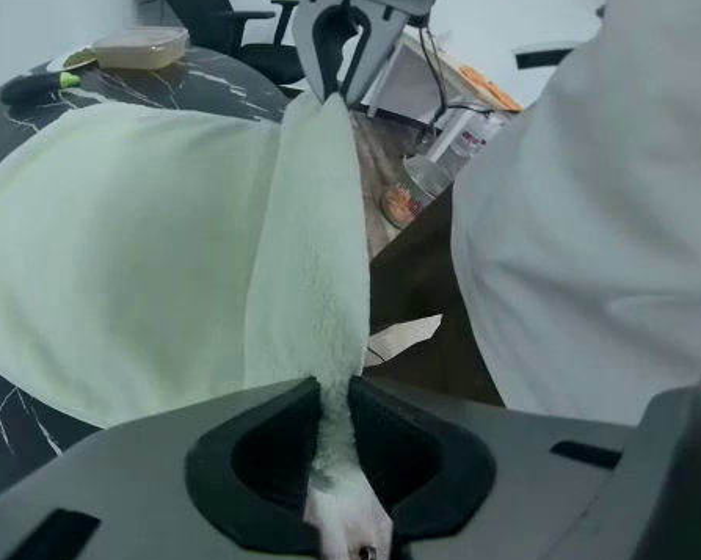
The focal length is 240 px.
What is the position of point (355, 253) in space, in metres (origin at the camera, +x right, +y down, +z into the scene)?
(0.003, -0.014, 0.126)

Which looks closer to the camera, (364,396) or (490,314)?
(364,396)

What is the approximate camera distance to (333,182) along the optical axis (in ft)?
0.457

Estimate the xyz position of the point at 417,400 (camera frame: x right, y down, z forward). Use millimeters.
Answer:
(25, 44, 82)

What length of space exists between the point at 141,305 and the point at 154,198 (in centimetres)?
9.6

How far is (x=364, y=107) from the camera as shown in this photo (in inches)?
66.45

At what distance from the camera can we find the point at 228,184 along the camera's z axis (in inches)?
7.45

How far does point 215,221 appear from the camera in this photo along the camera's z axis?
6.75 inches

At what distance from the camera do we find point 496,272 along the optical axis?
0.168 meters

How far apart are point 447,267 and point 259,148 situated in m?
0.242

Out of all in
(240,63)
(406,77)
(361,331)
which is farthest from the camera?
(406,77)

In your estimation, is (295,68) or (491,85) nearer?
(295,68)

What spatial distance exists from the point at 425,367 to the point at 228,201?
26.3 cm

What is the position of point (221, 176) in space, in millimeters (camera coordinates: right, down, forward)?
(-119, -97, 189)

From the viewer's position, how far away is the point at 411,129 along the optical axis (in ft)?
6.459

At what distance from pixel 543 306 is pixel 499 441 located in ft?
0.408

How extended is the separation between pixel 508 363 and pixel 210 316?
0.215m

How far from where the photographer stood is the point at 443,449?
0.174 feet

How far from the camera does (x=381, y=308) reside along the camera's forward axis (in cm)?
43.2

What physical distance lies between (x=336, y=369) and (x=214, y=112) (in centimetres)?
32.4

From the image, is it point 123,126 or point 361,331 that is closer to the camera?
point 361,331

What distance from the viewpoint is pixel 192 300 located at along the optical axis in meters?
0.143

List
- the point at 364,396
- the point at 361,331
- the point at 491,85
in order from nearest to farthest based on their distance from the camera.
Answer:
1. the point at 364,396
2. the point at 361,331
3. the point at 491,85
